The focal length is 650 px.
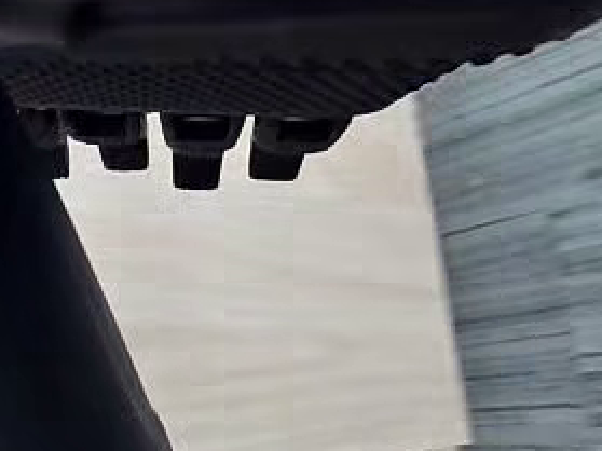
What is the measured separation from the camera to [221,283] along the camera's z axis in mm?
423

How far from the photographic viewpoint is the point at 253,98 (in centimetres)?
8.9

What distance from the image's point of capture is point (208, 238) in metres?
0.42

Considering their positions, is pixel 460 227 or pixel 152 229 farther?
pixel 460 227

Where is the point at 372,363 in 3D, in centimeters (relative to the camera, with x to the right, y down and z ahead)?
(5.5, 11.1, 54.1)

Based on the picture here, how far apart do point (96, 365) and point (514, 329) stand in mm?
673

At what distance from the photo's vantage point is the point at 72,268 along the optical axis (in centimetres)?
6.1

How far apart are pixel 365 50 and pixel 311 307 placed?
42.8 cm

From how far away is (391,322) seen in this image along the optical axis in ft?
1.89

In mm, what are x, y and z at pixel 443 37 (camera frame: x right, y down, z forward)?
(14, -19, 70)

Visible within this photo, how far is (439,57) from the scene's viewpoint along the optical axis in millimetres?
75

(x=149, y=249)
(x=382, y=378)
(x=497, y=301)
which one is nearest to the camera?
(x=149, y=249)

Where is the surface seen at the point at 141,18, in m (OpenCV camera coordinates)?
(-0.015, -0.019, 0.059)

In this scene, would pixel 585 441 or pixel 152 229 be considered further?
pixel 585 441

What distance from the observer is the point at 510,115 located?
2.325ft

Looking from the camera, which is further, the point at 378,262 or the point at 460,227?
the point at 460,227

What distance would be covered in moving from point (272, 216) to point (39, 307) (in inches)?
16.59

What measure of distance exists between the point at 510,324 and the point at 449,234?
0.11m

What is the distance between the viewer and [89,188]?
0.35 metres

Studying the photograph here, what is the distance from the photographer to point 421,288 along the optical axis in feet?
2.05

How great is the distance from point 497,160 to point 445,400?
249mm

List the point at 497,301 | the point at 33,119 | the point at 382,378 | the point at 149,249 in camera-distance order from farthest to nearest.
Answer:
the point at 497,301 → the point at 382,378 → the point at 149,249 → the point at 33,119

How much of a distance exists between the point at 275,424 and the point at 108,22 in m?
0.41
